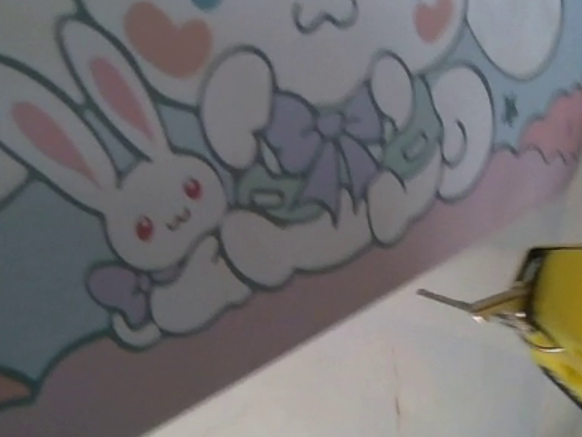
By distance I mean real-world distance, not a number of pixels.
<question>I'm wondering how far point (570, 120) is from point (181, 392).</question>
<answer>254 millimeters</answer>
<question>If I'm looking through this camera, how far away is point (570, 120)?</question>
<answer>311 millimeters</answer>
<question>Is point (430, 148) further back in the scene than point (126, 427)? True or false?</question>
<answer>true</answer>
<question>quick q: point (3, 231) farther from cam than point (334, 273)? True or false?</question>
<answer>false</answer>
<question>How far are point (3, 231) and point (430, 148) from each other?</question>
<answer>154 millimeters</answer>
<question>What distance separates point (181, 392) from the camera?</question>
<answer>151 millimeters</answer>
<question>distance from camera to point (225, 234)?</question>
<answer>156 millimeters</answer>
